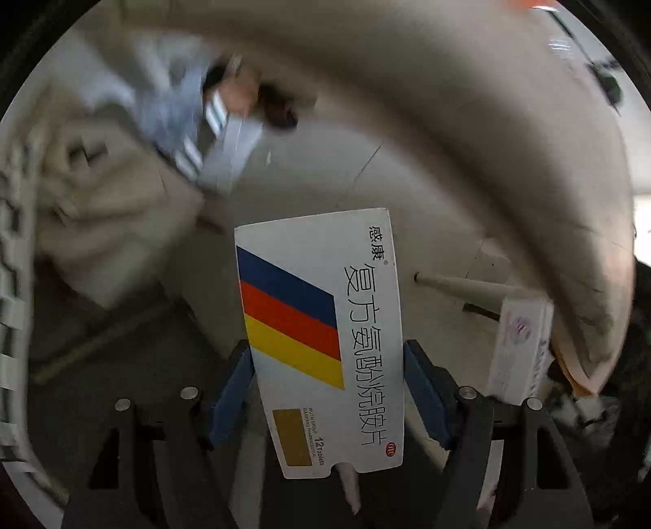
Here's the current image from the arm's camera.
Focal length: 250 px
Prompt: depth of the pale tiled floor @ (326, 171)
Answer in mm. Roughly is fine. Format: JSON
Response: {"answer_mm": 784}

Prompt: depth of the white medicine box @ (322, 338)
Answer in mm. Roughly is fine. Format: JSON
Response: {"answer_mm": 115}

Prompt: depth of pixel (209, 361)
Answer in mm. Roughly is fine. Format: JSON
Response: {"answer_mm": 638}

Prompt: depth of the thin pale rod @ (460, 285)
Answer in mm. Roughly is fine. Format: JSON
Response: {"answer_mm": 637}

Prompt: depth of pixel (382, 331)
Answer in mm. Roughly is fine. Format: JSON
Response: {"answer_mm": 116}

